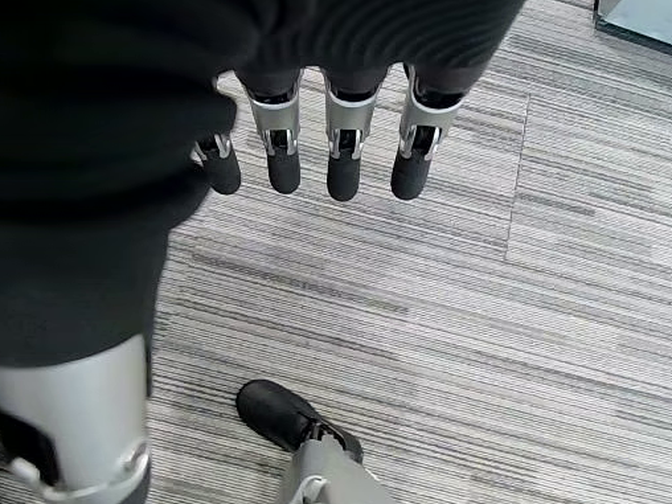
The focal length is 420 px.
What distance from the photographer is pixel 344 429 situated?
53.3cm

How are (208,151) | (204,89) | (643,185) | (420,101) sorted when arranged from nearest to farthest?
(204,89), (420,101), (208,151), (643,185)

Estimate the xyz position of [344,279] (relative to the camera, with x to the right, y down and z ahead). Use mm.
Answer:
(12, 40, 595)

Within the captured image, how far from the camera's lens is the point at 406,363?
1.856ft

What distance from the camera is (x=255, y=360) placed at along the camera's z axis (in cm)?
55.0

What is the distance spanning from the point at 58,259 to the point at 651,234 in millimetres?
800

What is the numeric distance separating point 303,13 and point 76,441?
0.08 m

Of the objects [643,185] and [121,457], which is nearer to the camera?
[121,457]

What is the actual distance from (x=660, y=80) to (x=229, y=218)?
75.6cm

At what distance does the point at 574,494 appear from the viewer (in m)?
0.54

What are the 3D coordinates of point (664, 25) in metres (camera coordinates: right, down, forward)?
(0.518, -0.355, 0.719)

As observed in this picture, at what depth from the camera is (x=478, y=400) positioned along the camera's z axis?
0.56 meters

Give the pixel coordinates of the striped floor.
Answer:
(595, 294)

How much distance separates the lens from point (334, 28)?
72mm

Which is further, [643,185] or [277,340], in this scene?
[643,185]

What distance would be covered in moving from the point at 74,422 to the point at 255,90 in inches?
3.91

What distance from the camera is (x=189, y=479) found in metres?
0.50

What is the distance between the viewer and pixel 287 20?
6.8 cm
